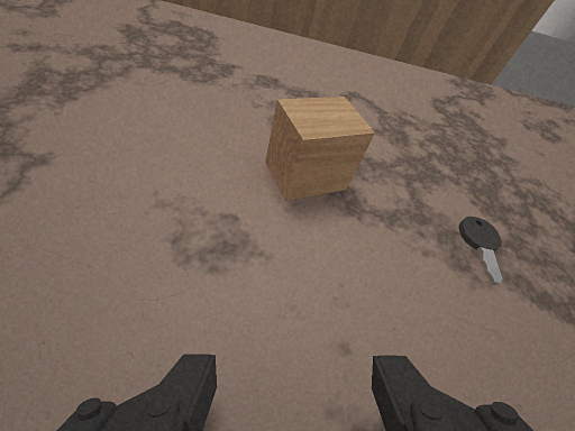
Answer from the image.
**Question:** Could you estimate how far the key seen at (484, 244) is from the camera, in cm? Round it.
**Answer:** 17cm.

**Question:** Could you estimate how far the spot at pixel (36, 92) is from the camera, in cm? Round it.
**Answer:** 17cm.

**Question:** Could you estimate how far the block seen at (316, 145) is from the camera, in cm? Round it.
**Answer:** 14cm.

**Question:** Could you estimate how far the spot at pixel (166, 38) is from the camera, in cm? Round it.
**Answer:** 24cm.

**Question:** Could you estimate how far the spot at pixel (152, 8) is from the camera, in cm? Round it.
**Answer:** 27cm.

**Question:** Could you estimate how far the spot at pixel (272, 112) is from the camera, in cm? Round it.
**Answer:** 21cm.

